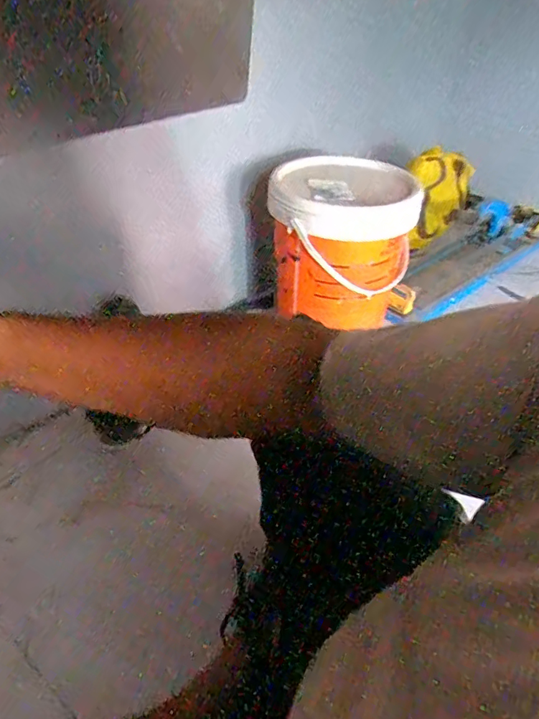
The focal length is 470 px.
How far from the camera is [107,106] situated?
962mm

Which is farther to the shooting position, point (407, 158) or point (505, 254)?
point (505, 254)

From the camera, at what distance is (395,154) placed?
1.299 m

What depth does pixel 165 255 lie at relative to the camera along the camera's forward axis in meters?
1.146

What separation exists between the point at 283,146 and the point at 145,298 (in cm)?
51.0

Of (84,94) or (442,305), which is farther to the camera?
(442,305)

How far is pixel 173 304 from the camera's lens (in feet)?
4.040

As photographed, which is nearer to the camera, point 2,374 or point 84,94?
point 2,374

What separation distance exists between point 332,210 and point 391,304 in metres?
0.372

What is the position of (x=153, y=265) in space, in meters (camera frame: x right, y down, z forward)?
(-0.290, -0.234, 1.173)

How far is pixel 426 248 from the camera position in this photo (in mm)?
1382

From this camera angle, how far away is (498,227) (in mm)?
1415

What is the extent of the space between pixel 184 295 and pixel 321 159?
1.537 ft

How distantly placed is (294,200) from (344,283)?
18.9 centimetres

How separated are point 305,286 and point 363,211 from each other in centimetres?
20.1

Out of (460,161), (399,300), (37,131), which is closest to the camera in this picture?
(37,131)

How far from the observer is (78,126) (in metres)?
0.996

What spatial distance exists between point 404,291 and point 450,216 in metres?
0.362

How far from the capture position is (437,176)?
4.711ft

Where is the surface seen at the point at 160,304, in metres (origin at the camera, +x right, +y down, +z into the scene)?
(-0.287, -0.144, 1.238)

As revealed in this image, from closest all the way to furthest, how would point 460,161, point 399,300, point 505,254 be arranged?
point 399,300, point 460,161, point 505,254

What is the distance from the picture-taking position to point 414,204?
0.937 metres

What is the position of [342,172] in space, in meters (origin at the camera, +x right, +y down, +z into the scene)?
(0.164, -0.420, 1.054)
